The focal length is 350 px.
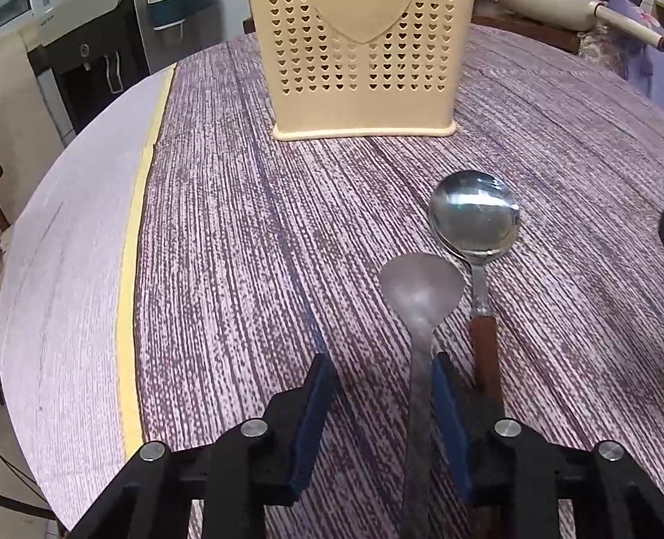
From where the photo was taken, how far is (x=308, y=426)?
0.084m

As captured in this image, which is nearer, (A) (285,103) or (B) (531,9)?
(A) (285,103)

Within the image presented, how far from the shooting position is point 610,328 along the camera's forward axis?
12.3 cm

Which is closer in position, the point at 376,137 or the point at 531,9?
the point at 376,137

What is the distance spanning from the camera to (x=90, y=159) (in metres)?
0.280

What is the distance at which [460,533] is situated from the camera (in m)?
0.086

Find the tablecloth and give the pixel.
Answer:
(581, 148)

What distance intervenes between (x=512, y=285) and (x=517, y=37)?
548 millimetres

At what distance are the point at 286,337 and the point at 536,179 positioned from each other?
7.03 inches

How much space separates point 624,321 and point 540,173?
11.6 centimetres

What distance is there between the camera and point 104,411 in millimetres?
126

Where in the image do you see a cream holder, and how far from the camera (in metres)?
[363,27], 0.170 metres

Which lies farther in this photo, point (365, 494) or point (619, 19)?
point (619, 19)

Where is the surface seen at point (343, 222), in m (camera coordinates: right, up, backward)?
(0.006, 0.024, -0.180)

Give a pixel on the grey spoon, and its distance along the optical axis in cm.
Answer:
[420, 325], 13.8 cm

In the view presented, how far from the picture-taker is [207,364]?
13.8 cm

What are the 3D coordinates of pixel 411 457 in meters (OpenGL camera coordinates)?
(0.025, -0.065, -0.106)

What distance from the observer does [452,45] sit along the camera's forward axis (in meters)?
0.175

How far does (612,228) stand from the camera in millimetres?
160

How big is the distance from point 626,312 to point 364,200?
15.3 centimetres
